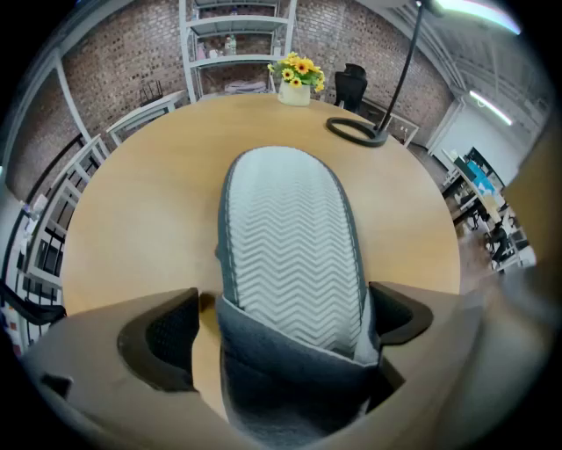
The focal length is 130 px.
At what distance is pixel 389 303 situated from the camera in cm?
5.6

